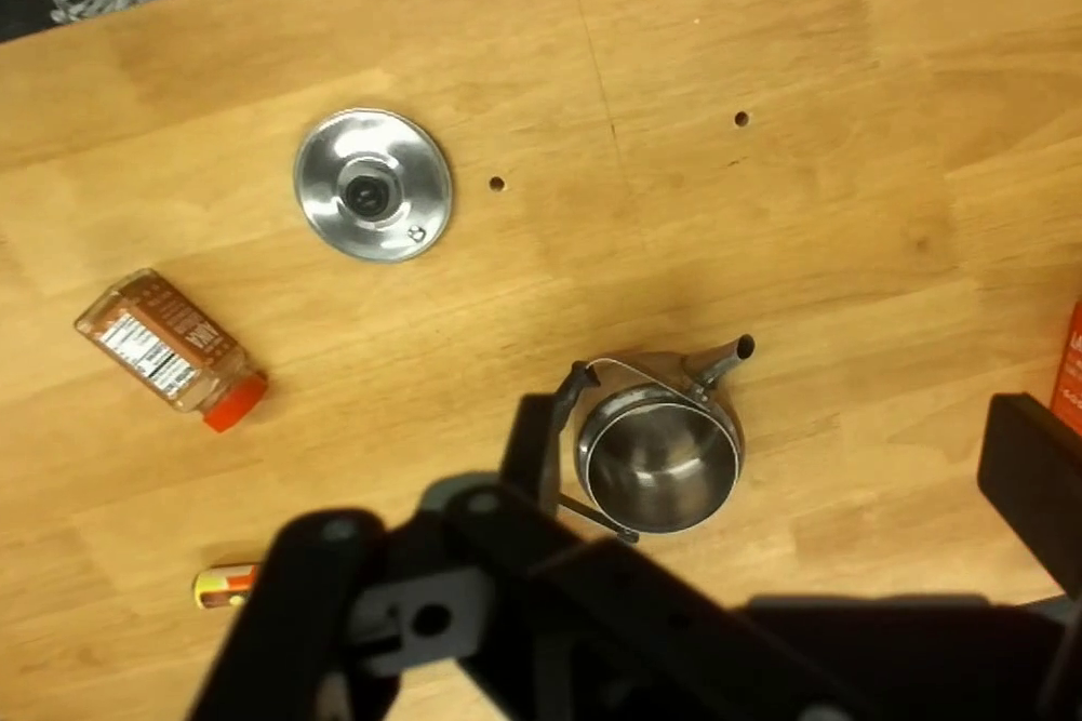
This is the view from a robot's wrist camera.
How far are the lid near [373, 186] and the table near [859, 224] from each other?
roughly 31.0 cm
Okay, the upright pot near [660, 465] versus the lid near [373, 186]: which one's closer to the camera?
Looks like the lid.
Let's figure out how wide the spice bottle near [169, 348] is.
roughly 5.6 cm
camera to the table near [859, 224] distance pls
52.7 cm from the camera.
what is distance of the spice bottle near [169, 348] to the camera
Approximately 48.7 cm.
